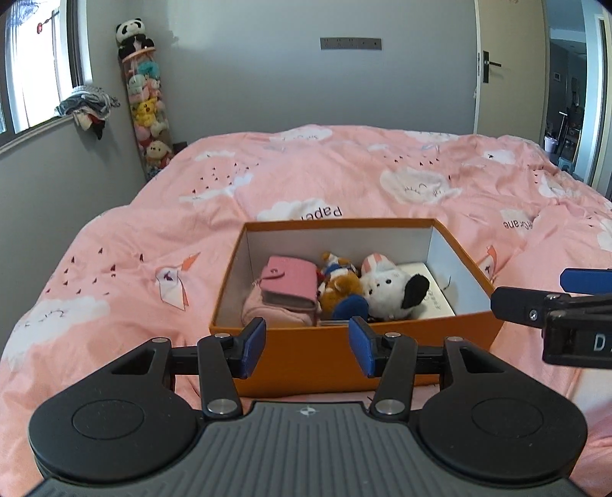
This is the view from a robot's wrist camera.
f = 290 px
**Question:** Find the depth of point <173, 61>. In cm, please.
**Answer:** 155.7 cm from the camera.

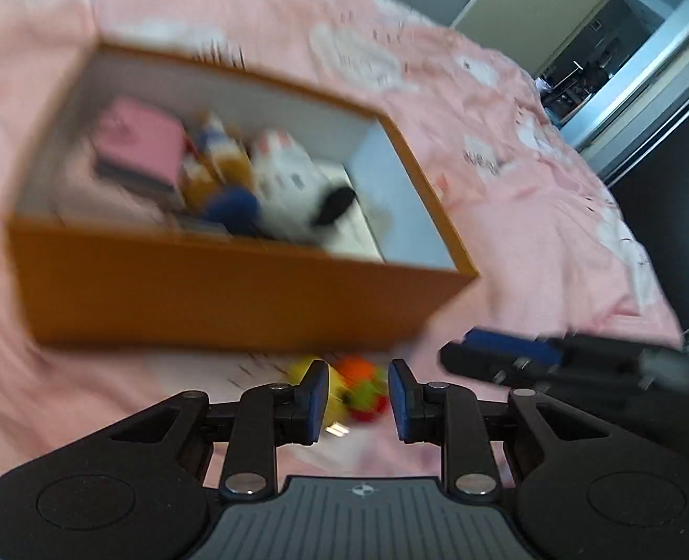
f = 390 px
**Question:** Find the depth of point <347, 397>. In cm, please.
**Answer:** 27.1 cm from the camera.

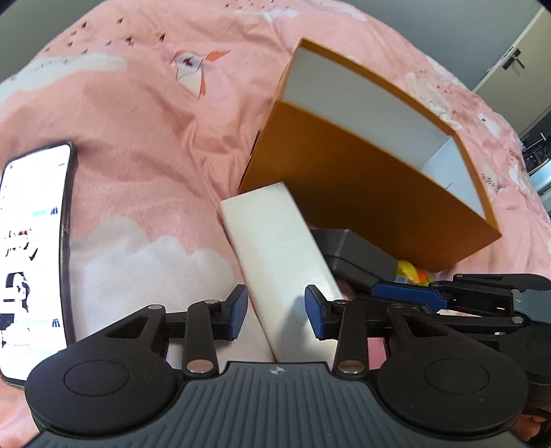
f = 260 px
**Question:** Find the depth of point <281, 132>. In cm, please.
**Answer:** 18.3 cm from the camera.

